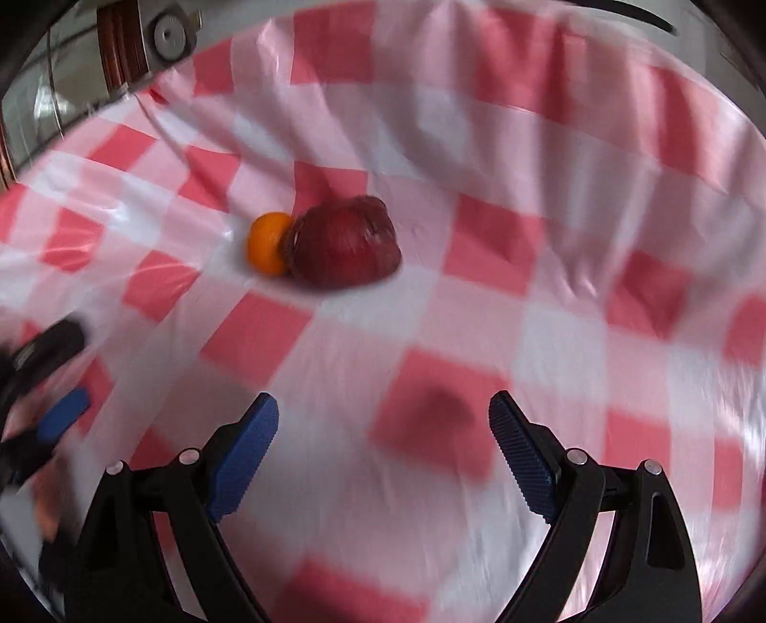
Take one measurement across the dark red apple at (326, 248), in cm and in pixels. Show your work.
Physical span ≈ 5.9 cm
Endpoints: (286, 260), (394, 229)
Span in the image = √((394 - 286)² + (260 - 229)²) = 112 px
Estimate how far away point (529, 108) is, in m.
0.101
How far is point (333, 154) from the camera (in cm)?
16.1
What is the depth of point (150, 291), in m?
0.175
